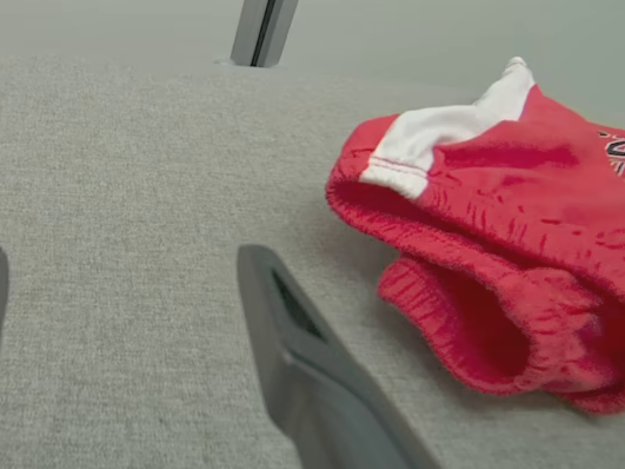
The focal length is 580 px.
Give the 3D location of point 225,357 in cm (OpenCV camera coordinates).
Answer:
(-2.9, 4.2, 19.8)

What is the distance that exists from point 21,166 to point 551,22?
78.7cm

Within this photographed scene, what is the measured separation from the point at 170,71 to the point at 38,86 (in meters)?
0.097

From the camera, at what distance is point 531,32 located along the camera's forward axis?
0.855 m

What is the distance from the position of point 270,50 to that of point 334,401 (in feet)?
2.437

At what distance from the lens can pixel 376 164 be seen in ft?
0.757

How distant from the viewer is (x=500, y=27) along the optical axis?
83.7 centimetres

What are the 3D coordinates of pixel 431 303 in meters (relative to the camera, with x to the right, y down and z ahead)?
(0.038, 0.023, 0.215)

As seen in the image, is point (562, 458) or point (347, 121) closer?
point (562, 458)

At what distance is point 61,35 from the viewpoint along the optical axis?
2.165ft

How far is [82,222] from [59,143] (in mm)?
65

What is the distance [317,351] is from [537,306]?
0.430 feet

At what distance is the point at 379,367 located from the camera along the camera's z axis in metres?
0.217

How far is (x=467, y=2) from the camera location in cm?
80.1

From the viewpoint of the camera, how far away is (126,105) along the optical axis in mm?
319

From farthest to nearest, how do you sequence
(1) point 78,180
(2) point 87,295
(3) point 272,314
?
1. (1) point 78,180
2. (2) point 87,295
3. (3) point 272,314

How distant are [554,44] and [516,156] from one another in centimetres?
69.4

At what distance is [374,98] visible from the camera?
430 millimetres

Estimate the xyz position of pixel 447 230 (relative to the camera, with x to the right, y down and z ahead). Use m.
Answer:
(0.046, -0.001, 0.231)

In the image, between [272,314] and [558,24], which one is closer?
[272,314]

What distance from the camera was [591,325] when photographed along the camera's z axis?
0.705ft

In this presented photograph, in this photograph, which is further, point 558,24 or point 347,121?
point 558,24

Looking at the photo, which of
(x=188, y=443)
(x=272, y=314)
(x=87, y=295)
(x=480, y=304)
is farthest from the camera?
(x=480, y=304)
